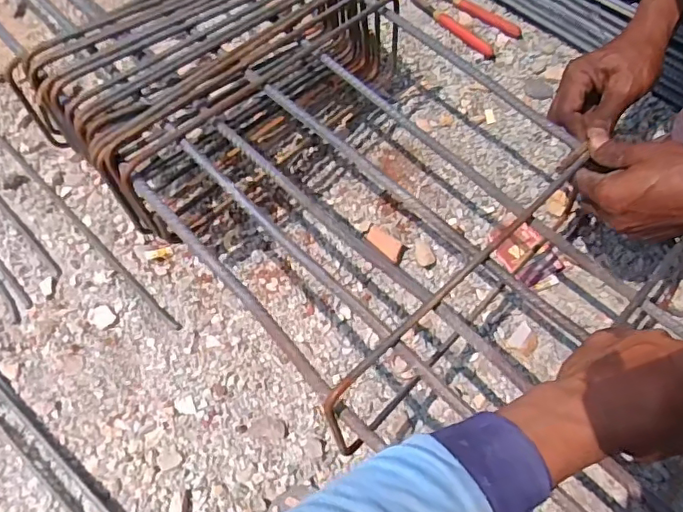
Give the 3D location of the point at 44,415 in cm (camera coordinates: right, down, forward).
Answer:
(-31.8, 17.2, 63.8)

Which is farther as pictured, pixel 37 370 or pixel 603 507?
pixel 37 370

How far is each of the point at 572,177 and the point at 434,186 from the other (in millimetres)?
221

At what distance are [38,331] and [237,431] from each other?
269mm

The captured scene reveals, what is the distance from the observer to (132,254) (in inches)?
27.80

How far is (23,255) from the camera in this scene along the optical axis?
2.395 feet

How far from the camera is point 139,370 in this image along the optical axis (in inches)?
25.52

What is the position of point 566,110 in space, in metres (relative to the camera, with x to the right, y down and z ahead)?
(0.214, -0.138, 0.518)

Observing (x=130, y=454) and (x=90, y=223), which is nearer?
(x=130, y=454)

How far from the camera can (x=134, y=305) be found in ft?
2.230

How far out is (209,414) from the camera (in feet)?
2.023

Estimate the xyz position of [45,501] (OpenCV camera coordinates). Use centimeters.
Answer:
(-29.7, 24.8, 60.0)

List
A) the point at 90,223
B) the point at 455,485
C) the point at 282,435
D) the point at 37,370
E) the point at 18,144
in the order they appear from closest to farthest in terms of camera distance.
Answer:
the point at 455,485
the point at 282,435
the point at 37,370
the point at 90,223
the point at 18,144

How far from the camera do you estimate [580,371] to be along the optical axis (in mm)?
346

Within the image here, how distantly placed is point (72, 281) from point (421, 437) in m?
0.540

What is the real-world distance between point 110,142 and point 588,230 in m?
0.502

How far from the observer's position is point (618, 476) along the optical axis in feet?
1.191

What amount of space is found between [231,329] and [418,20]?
53.4cm

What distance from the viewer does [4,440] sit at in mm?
633

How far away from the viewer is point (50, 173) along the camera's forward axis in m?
0.785

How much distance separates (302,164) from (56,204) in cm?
32.4

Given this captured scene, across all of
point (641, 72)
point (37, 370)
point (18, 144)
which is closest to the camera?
point (641, 72)

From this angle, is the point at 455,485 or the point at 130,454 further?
the point at 130,454
